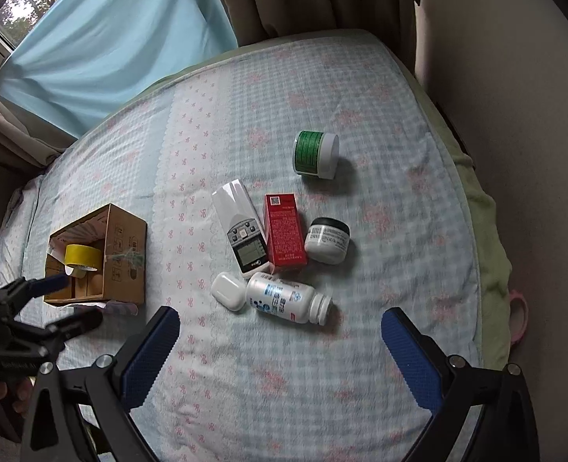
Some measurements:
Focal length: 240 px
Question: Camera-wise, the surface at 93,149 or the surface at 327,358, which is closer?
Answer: the surface at 327,358

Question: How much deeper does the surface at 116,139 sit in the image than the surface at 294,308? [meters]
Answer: approximately 0.263 m

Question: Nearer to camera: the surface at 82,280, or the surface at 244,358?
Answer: the surface at 244,358

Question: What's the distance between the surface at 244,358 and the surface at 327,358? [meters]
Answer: approximately 0.117 m

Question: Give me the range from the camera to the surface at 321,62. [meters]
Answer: approximately 0.454 m

